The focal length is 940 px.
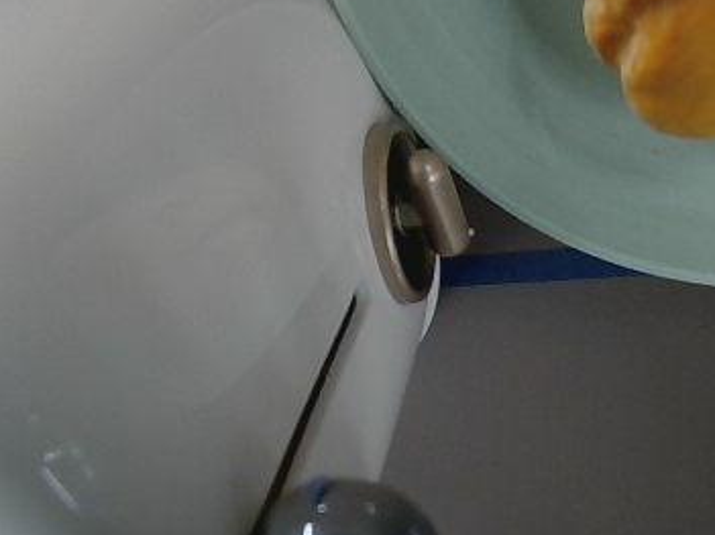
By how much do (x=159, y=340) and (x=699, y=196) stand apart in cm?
14.4

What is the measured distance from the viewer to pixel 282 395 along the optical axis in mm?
143

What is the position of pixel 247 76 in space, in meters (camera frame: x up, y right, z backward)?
(0.034, -0.019, -0.170)

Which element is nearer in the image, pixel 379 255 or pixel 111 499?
pixel 111 499

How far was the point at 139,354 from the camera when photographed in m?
0.123

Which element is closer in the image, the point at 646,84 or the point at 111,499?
the point at 111,499

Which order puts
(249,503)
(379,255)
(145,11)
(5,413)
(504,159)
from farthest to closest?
1. (504,159)
2. (379,255)
3. (145,11)
4. (249,503)
5. (5,413)

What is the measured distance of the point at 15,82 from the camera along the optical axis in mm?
145

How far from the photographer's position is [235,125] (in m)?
0.160

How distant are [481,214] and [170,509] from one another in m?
0.150

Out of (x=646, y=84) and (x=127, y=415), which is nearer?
(x=127, y=415)

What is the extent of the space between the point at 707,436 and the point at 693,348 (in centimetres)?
3.3

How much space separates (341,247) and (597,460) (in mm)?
151

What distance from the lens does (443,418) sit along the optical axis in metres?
0.292

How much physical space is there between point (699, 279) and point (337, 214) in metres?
0.091

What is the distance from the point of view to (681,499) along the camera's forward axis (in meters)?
0.289

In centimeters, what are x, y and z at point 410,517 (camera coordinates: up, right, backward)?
(-3.2, 0.7, -12.0)

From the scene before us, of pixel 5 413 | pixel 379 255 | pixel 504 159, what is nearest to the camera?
pixel 5 413

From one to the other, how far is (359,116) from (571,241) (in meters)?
0.058

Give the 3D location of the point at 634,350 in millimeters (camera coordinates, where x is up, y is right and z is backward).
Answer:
(-24, 78, -263)

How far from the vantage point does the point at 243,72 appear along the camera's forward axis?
170 millimetres

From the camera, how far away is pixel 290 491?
0.416 feet

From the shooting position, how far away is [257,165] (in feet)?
0.522
